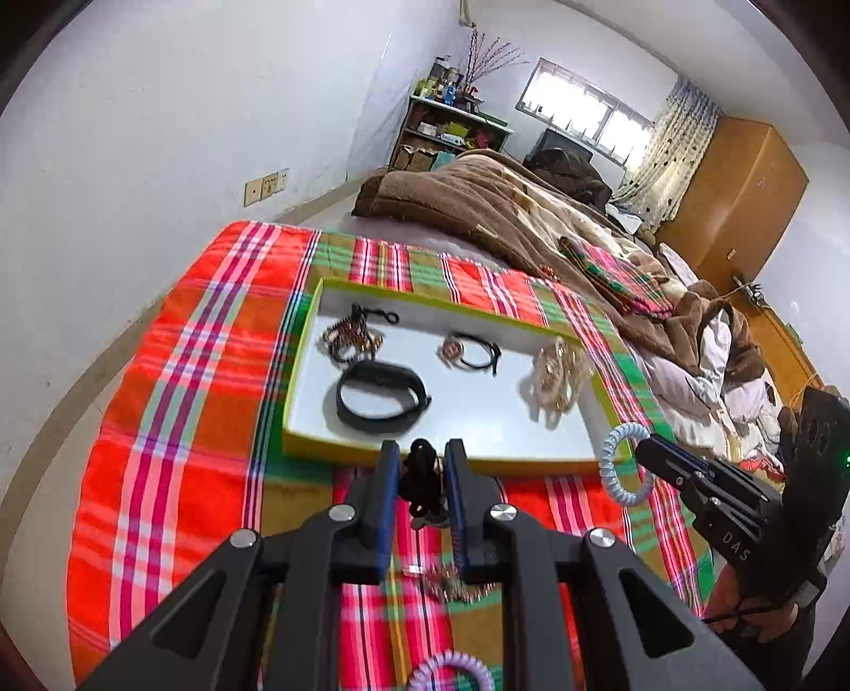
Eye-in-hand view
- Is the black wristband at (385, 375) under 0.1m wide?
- yes
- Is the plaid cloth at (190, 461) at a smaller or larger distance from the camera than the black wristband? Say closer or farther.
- closer
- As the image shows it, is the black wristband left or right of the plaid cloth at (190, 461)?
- right
